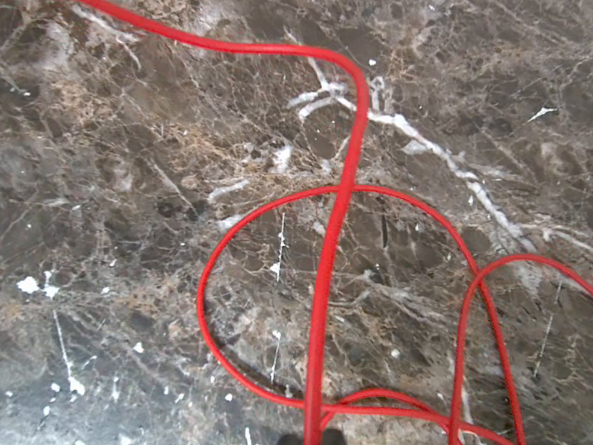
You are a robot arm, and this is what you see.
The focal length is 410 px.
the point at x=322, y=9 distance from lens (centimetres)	24.9
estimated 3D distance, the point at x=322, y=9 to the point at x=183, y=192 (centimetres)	13.5
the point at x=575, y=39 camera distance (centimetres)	23.9
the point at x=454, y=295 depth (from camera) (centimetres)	20.9
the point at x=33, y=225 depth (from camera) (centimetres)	22.5
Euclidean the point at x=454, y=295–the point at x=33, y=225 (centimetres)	22.9
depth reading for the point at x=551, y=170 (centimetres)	22.2
